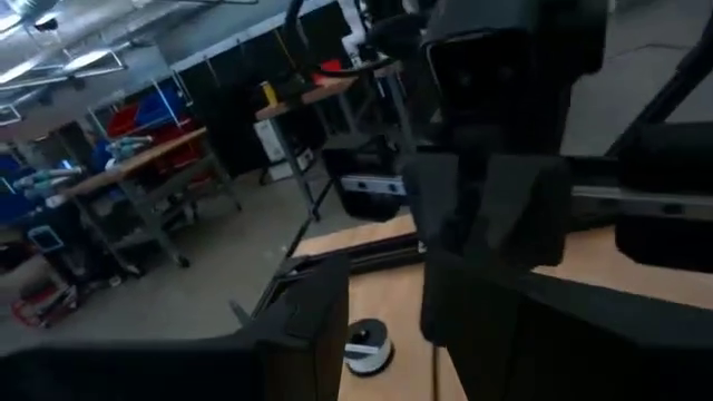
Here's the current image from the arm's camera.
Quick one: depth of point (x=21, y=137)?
4.61m
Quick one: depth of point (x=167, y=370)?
0.04m
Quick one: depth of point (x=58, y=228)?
3.07m
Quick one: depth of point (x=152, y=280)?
3.16m
